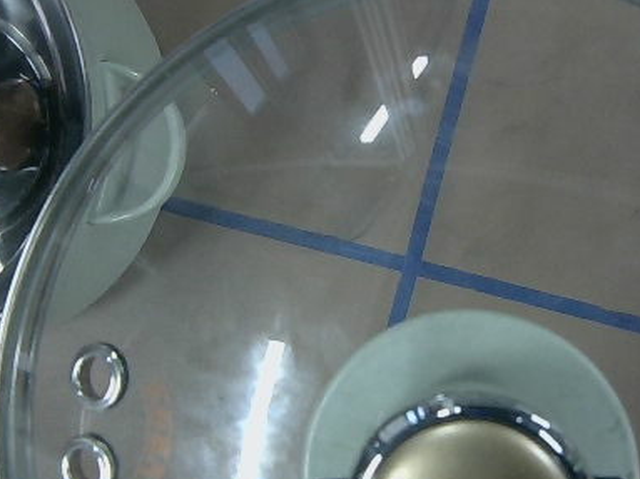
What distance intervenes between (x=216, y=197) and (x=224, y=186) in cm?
1.5

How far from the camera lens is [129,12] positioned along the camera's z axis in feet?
1.354

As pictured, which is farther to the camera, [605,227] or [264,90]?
[605,227]

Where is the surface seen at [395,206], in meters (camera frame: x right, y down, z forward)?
(0.042, -0.019, 0.430)

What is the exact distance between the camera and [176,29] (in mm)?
469

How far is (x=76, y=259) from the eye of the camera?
20.8 cm

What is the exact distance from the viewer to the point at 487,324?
0.157 meters

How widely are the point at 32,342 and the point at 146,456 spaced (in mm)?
63

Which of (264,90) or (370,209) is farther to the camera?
(370,209)

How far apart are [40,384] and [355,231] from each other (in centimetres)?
25.4

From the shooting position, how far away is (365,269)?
45.1 cm

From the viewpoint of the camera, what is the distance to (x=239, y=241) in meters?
0.441

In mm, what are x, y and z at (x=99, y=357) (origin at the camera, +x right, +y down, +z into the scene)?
(-72, 39, 264)

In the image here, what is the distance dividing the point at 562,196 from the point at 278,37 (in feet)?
0.695

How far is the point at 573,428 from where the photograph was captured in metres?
0.153

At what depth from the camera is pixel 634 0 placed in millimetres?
187

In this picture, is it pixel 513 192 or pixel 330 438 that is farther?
pixel 513 192
